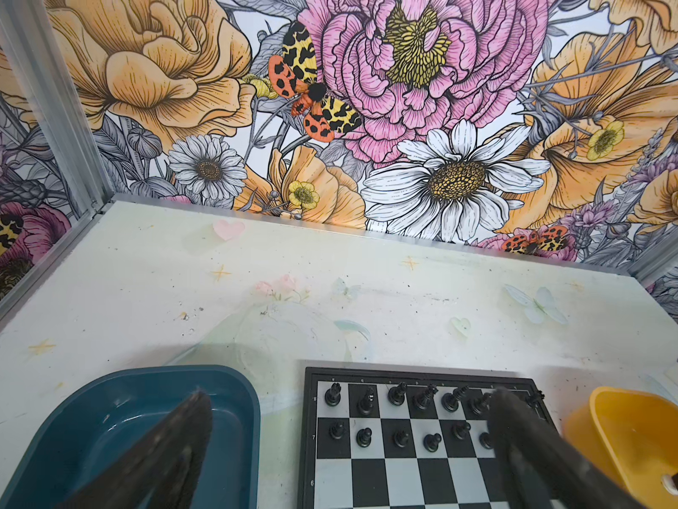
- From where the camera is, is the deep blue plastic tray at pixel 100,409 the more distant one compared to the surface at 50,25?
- no
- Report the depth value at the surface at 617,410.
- Its depth is about 37.6 cm.
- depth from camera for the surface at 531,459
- That's 7.7 cm.
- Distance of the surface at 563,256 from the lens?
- Estimated at 67.1 cm.
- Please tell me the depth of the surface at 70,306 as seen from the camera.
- I'd estimate 37.2 cm.
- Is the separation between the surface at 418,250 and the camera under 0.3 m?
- no
